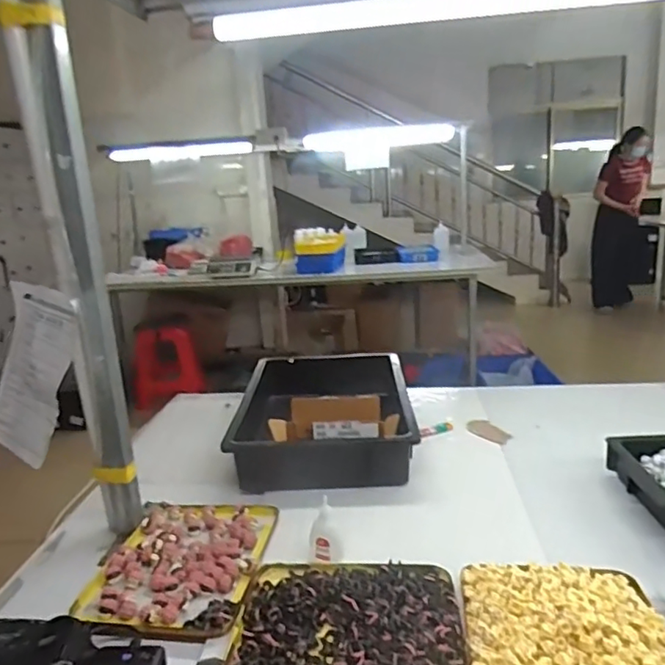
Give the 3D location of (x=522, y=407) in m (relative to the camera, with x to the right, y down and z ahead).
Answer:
(0.389, 0.153, 1.162)

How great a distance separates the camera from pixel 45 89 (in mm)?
657

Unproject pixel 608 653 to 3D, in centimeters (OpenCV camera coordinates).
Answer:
(26.9, 31.3, 55.2)

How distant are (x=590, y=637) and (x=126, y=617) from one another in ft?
1.659

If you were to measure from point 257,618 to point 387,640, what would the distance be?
146 mm

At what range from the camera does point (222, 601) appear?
0.665m

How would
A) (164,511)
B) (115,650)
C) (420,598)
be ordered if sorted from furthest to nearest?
(164,511) > (420,598) > (115,650)

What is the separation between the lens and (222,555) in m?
0.742

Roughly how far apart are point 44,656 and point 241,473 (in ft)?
1.218

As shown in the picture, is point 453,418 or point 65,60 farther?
point 453,418

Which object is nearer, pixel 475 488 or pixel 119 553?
pixel 119 553

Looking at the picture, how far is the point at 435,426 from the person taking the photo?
1.101 meters

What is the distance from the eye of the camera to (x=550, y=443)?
40.05 inches

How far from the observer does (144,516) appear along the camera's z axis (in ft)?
2.738

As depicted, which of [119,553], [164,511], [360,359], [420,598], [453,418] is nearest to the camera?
[420,598]

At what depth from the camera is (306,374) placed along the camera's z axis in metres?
1.294

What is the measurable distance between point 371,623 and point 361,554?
0.157 metres

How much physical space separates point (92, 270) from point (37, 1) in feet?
0.999

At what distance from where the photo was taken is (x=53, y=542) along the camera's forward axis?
32.32 inches

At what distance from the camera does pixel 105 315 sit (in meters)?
0.756

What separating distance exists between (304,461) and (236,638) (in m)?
0.331

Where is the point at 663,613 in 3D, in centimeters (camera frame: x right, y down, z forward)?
(35.1, 29.7, 60.0)

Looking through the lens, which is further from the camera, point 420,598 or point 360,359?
point 360,359
